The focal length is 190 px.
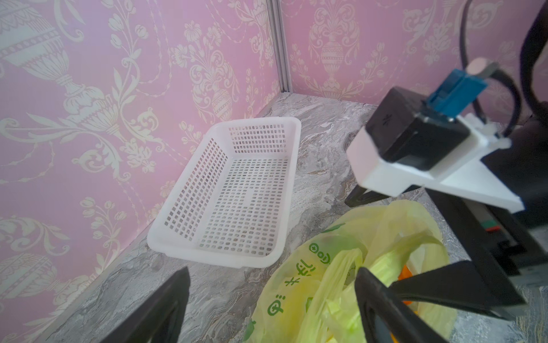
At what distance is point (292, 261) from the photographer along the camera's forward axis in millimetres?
283

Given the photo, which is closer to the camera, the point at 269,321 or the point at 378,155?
the point at 378,155

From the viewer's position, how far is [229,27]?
55.9cm

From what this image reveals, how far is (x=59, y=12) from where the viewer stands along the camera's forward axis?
1.018 feet

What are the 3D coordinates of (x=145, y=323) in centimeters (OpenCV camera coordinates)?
(-4.2, 4.8, 6.4)

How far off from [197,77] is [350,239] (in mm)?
518

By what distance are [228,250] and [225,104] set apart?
1.378 ft

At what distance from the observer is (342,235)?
0.963 feet

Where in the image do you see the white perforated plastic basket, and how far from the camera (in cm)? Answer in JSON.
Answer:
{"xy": [213, 256], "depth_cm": 30.7}

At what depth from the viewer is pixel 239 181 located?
21.05 inches

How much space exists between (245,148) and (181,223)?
0.259 metres

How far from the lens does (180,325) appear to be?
85 millimetres

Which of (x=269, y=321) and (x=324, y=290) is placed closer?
(x=324, y=290)

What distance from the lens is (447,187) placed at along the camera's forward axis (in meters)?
0.117

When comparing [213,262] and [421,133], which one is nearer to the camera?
[421,133]

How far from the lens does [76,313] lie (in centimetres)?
40.6

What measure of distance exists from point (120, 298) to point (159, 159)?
297mm

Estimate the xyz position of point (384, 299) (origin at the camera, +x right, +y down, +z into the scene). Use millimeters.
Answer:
(41, 45, 70)
